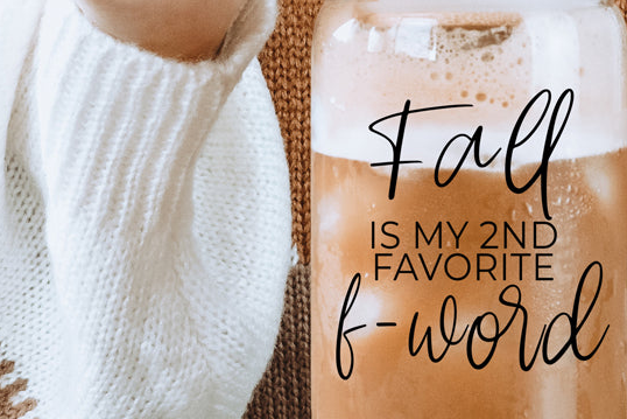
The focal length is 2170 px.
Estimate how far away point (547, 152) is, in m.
0.47
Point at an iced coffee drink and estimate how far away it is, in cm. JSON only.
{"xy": [469, 274], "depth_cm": 46.8}
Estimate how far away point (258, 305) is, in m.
0.56
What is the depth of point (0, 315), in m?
0.55
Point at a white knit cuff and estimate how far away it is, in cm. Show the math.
Pixel: (128, 104)
Edges: (34, 155), (276, 12)
Size in pixels = √((276 - 34)² + (155 - 12)²) = 281 px
Actual size ≈ 6.6 cm
Depth = focal length × actual size / size in pixels = 2170 × 6.6 / 281 = 51.0 cm
